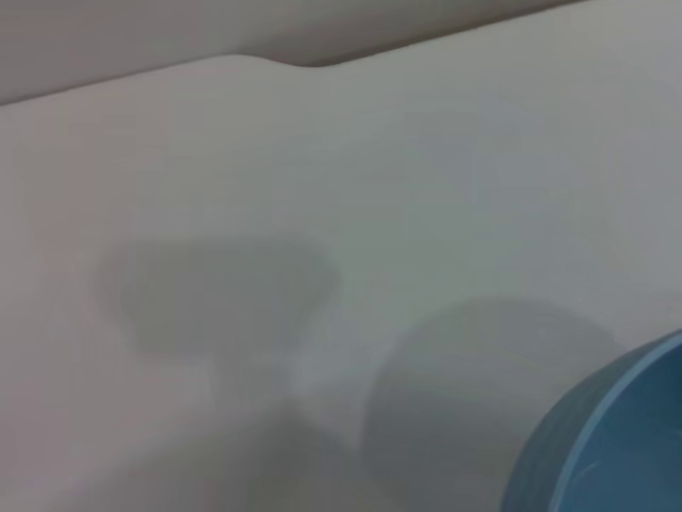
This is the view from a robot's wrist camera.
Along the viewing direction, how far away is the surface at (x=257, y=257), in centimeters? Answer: 30.0 centimeters
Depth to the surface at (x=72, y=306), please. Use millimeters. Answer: 281 millimeters
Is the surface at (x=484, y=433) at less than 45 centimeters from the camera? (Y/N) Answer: Y
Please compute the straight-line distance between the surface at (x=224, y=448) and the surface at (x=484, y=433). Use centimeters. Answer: 10.9 centimeters
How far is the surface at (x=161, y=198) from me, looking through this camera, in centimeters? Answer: 30.7 centimeters
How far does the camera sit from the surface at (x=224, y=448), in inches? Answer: 10.3 inches
